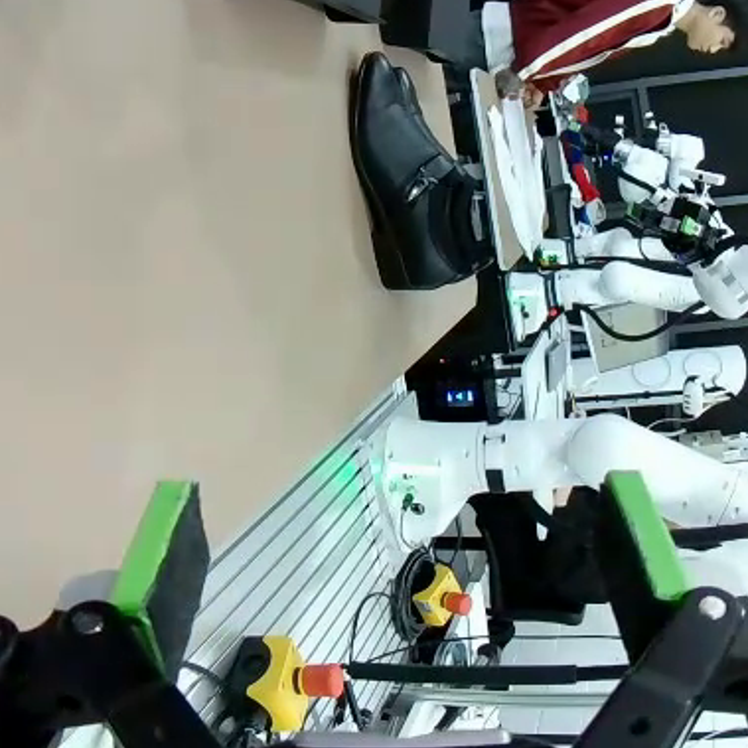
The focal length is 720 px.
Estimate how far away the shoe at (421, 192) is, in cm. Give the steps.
Actual span ≈ 25.6 cm
Edge pixels: (392, 65), (442, 284)
Span in the image = √((442 − 392)² + (284 − 65)²) = 225 px
Distance from the camera = focal length × actual span / span in the image = 720 × 25.6 / 225 = 81.9 cm
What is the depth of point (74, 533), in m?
0.332
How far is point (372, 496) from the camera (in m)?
1.024
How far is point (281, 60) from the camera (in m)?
0.615
